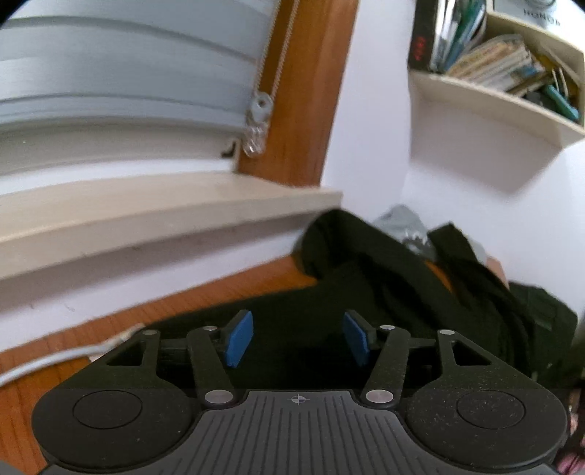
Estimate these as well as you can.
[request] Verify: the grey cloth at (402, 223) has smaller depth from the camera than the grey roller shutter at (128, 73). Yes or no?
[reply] no
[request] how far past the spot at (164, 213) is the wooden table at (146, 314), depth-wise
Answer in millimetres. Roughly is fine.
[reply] 43 mm
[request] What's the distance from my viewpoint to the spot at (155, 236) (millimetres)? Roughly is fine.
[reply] 190 mm
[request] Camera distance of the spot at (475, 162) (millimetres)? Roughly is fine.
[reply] 711 mm
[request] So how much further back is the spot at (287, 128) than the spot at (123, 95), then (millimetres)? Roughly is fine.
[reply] 136 mm
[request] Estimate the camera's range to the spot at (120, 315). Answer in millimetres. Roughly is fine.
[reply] 220 mm
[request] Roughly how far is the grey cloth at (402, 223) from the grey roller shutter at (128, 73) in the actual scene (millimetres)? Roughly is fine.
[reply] 731 mm
